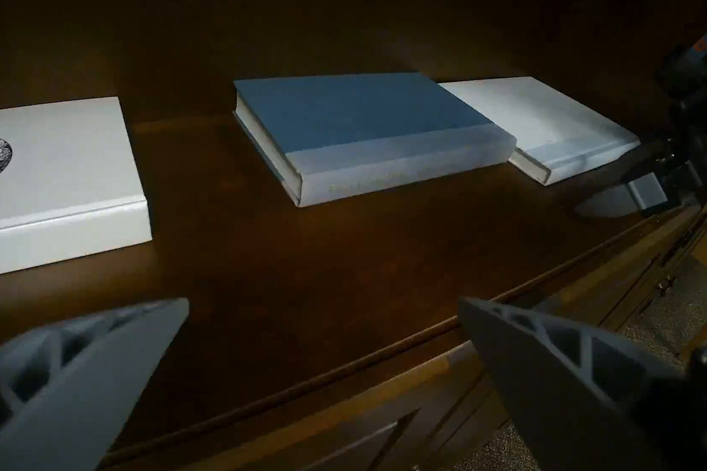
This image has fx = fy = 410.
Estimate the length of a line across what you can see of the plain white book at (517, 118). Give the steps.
Real size ≈ 20.5 cm
Opposite edges: (454, 82), (601, 166)
Size in pixels = √((601 - 454)² + (166 - 82)²) = 169 px
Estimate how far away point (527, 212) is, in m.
0.358
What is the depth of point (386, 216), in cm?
32.0
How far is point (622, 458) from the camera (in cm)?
5.2
